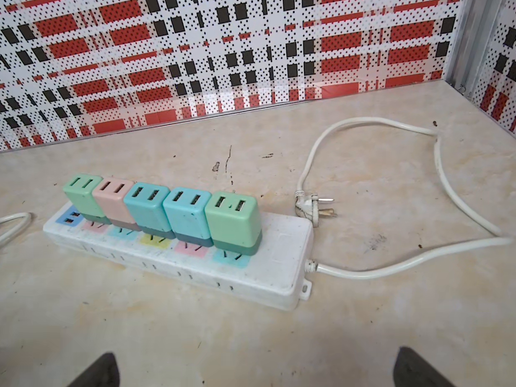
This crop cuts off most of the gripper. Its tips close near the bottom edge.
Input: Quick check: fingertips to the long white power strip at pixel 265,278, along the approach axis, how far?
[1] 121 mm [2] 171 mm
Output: [1] 121 mm
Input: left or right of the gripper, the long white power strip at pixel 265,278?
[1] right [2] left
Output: [1] right
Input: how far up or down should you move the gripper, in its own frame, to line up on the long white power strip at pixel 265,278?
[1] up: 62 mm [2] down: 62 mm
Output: [2] down: 62 mm
